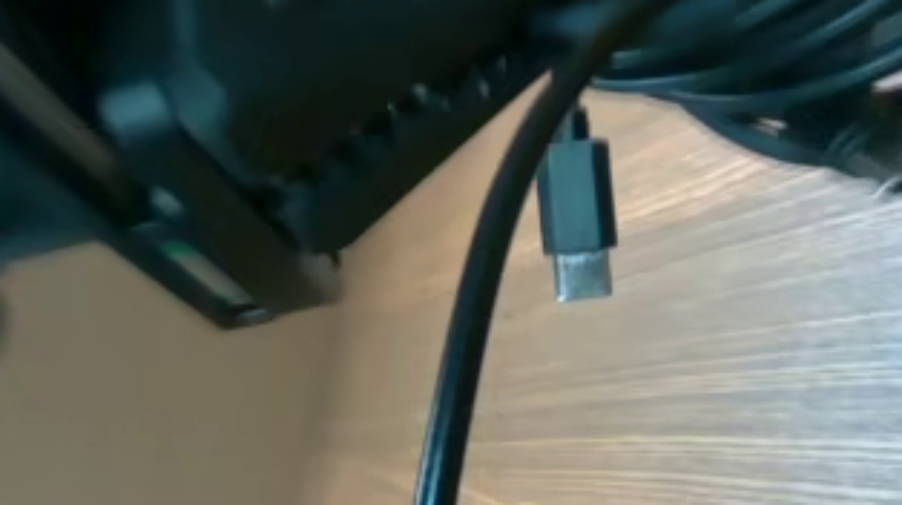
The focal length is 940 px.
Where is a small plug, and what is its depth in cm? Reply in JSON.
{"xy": [573, 173], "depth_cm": 13.1}
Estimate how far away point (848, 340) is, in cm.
25.1
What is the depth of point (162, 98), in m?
0.12
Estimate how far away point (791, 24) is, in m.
0.12
